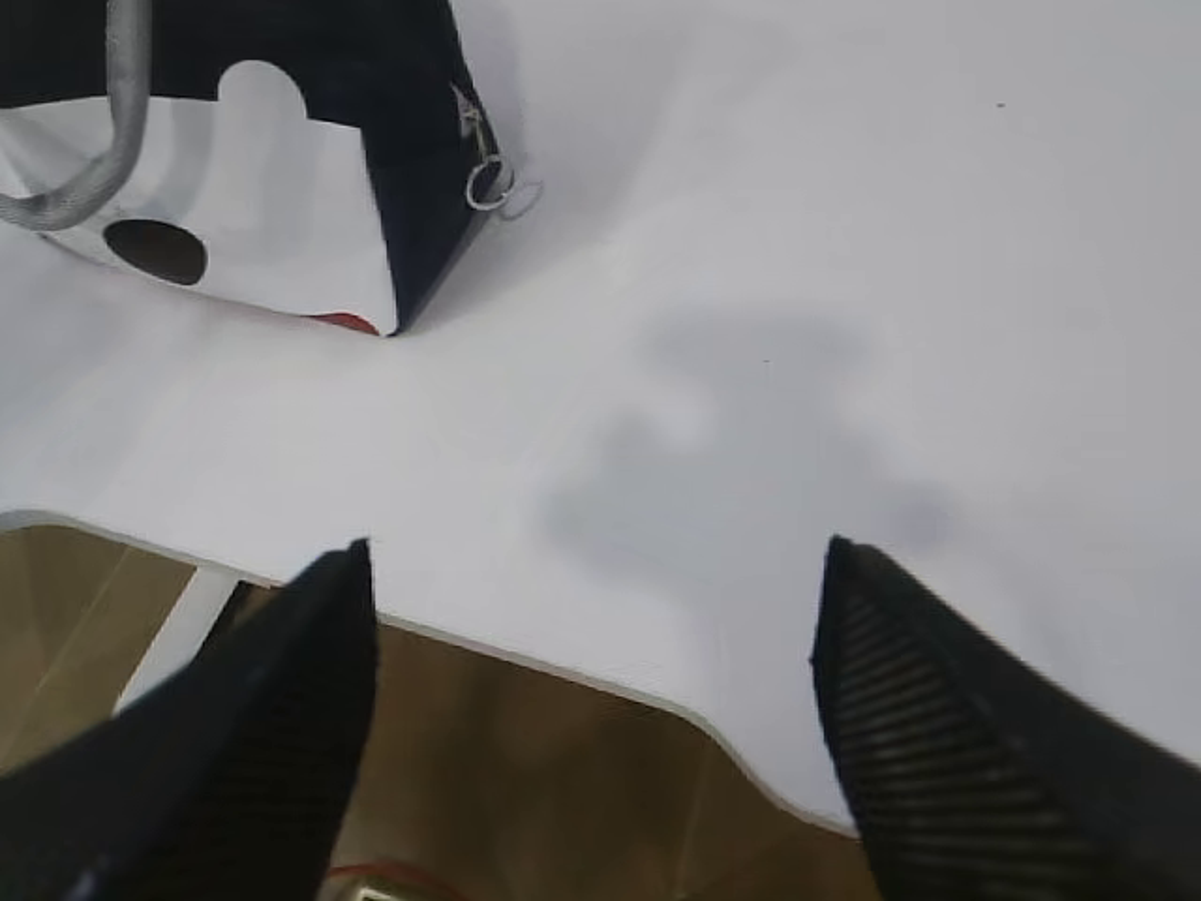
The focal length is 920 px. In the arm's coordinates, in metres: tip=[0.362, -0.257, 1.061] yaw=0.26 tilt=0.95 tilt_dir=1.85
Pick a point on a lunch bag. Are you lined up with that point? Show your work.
Lunch bag: pixel (261, 151)
Spot straight below the gripper: (613, 829)
Error right in the image ≈ -0.150 m
Error up in the image ≈ 0.274 m
Image right, in the arm's axes = (cos(yaw), sin(yaw)) = (cos(0.26), sin(0.26)) = (0.966, 0.257)
Image up, in the arm's axes = (-sin(yaw), cos(yaw)) = (-0.257, 0.966)
Move = error right · image right + error up · image up = -0.150 · (0.966, 0.257) + 0.274 · (-0.257, 0.966) = (-0.215, 0.226) m
New position = tip + move = (0.362, -0.257) + (-0.215, 0.226) = (0.147, -0.031) m
Distance to move = √((-0.215)² + 0.226²) = 0.312 m
Lined up (within 0.02 m)? 0.312 ≥ 0.02, so no
